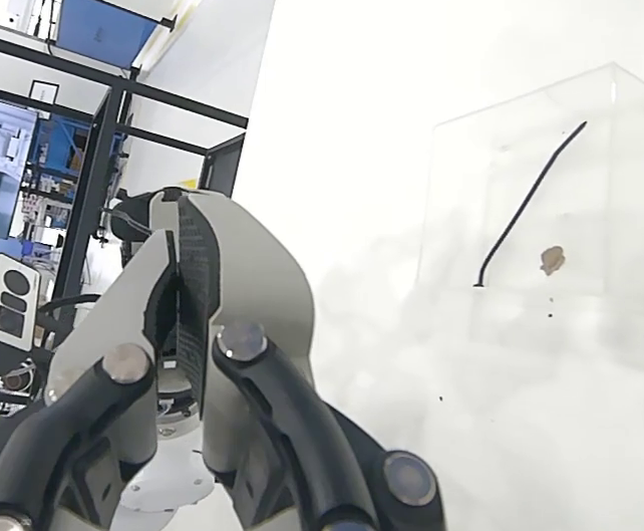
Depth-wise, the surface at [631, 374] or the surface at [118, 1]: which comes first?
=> The surface at [631, 374].
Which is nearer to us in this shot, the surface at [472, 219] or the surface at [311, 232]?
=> The surface at [472, 219].
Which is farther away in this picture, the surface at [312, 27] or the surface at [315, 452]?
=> The surface at [312, 27].
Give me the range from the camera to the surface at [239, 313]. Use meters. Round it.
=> 0.10 m.
